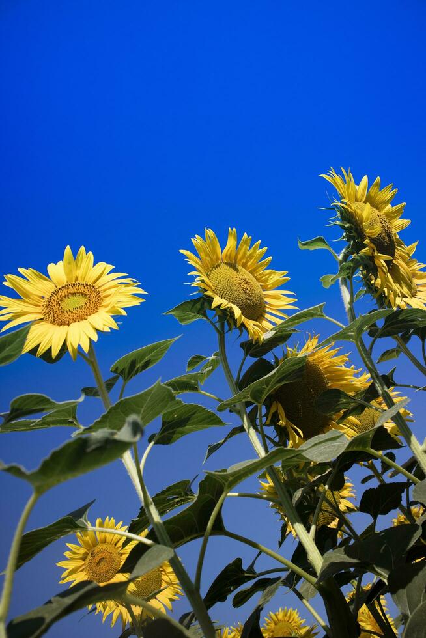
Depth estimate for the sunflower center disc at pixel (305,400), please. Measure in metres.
1.63 m.

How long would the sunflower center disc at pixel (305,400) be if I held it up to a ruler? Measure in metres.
0.14 m.

